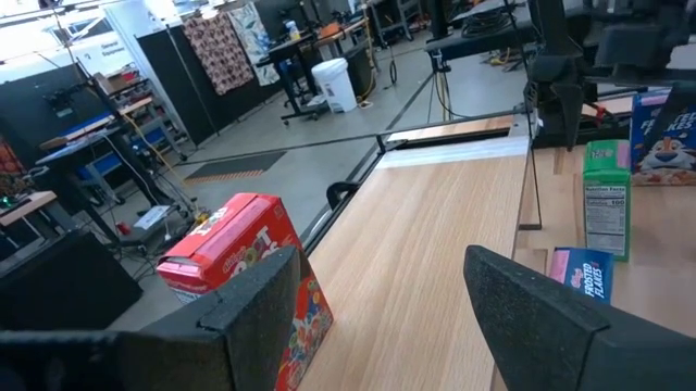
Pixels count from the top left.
To blur out the blue box near 581,265 for privacy, which half of the image should I blur, left or right? Right.
Which way should the blue box near 581,265 slide to get closer to the centre of the photo, left or right? Left.
